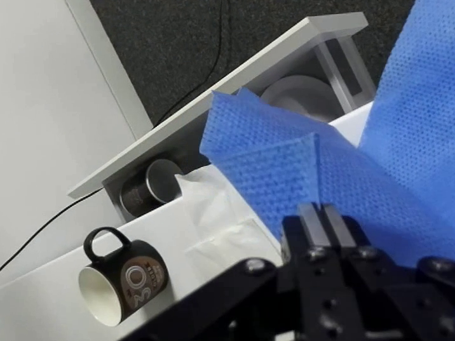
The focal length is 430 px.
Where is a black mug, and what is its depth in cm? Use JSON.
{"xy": [124, 277], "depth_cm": 56.8}
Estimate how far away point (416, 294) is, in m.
0.100
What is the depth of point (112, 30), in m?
1.853
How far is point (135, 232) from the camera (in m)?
0.641
